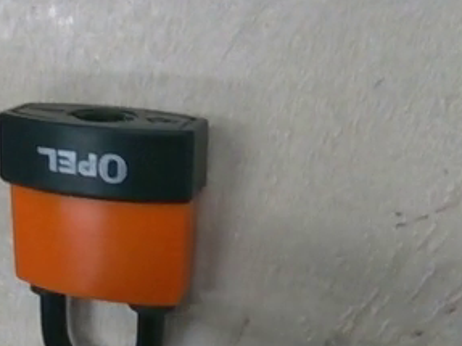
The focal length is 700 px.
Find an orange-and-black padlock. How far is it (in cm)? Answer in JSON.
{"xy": [102, 164], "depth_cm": 14.7}
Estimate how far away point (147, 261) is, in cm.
15.5
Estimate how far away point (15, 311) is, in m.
0.192
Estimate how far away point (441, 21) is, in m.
0.143
